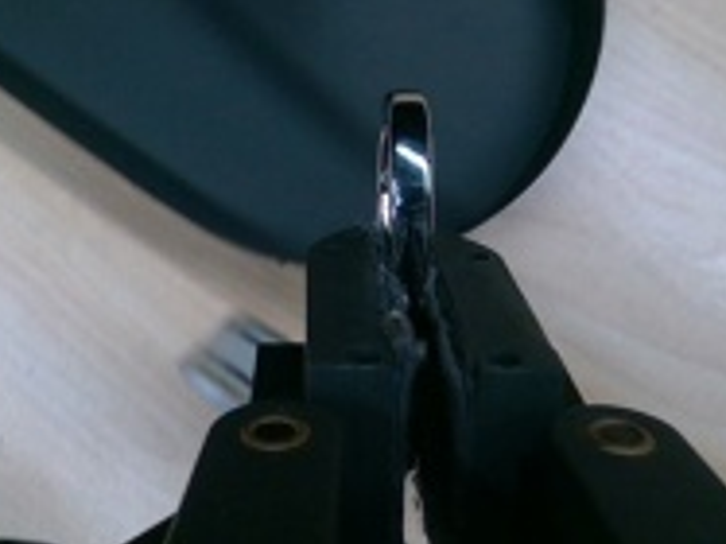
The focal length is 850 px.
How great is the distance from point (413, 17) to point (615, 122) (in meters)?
0.073

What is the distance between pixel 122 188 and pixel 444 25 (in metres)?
0.115

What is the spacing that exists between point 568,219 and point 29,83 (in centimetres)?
17.6

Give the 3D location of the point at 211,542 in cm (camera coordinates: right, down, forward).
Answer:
(-1.1, 1.9, 6.0)

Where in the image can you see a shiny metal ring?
(401,165)

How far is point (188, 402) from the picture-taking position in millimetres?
263

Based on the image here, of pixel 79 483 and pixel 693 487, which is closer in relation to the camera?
pixel 693 487

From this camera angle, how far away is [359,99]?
0.270 meters

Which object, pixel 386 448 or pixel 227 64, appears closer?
pixel 386 448

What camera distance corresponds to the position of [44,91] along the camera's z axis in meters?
0.261

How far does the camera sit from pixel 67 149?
0.860 feet

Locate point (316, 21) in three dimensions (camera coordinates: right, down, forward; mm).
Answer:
(-15, -80, 269)

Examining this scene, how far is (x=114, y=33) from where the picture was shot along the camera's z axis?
264 millimetres

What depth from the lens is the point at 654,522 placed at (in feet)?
0.204

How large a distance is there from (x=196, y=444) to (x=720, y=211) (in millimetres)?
182

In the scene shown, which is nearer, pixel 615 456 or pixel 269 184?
pixel 615 456

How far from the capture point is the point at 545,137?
0.272m

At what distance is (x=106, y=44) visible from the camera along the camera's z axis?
0.264 meters
